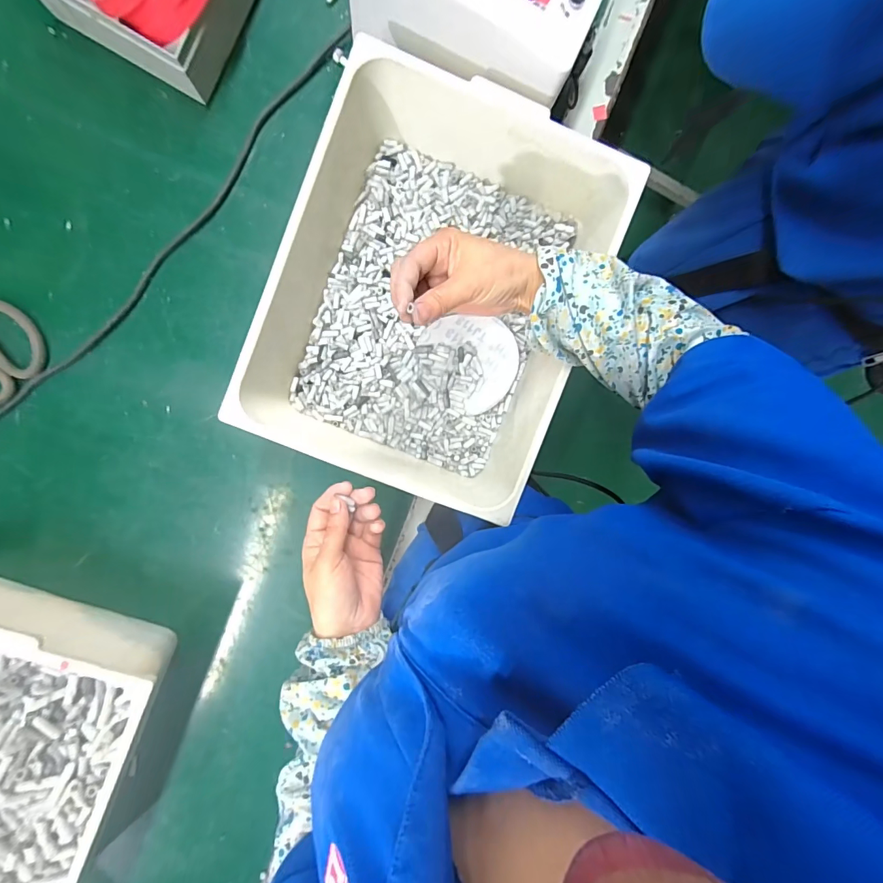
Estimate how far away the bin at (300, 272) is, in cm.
43.4
